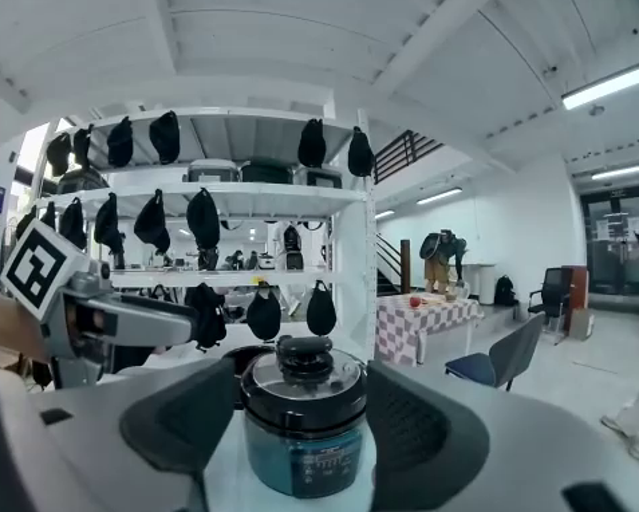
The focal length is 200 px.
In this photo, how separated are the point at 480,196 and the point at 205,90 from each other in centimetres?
481.8

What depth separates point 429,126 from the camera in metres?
2.057

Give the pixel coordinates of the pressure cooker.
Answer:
(306, 460)

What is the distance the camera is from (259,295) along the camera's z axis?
85.0cm

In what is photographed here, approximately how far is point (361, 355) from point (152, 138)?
1.510 meters

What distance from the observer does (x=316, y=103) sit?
5.690ft

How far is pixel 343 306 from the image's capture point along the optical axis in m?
1.497

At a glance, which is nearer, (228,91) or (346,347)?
(346,347)

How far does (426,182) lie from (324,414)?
185.17 inches

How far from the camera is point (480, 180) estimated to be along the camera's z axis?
11.491 ft

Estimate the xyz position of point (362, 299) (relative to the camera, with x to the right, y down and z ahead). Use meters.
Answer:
(0.337, 0.337, 1.544)

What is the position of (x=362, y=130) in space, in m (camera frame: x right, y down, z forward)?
(0.258, -0.723, 1.067)

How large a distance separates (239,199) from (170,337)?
980mm

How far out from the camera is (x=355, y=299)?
1.522 meters

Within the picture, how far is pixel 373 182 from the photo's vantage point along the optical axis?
1078mm

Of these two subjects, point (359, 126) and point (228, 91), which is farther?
point (228, 91)

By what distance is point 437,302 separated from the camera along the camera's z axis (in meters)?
1.471

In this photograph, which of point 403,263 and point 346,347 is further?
point 403,263
